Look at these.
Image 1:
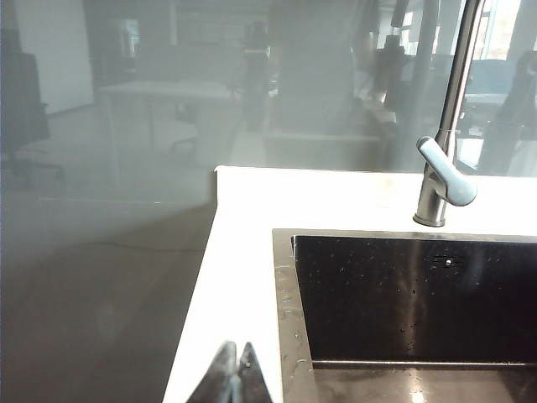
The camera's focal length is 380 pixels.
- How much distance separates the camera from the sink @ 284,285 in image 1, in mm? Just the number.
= 391
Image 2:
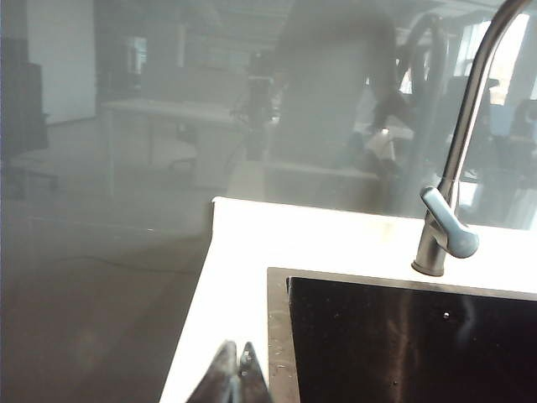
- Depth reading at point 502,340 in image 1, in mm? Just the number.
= 577
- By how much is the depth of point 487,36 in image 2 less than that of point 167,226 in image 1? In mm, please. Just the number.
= 188
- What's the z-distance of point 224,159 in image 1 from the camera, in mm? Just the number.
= 619
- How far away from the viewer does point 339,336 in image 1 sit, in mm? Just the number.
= 560
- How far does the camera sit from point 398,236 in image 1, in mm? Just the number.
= 518
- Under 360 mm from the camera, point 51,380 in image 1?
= no
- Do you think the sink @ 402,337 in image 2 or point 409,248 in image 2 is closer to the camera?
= sink @ 402,337 in image 2
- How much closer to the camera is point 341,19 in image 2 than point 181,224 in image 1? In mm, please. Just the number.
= 114
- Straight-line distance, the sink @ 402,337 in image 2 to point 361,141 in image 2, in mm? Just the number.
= 290
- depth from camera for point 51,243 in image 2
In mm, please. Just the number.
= 618
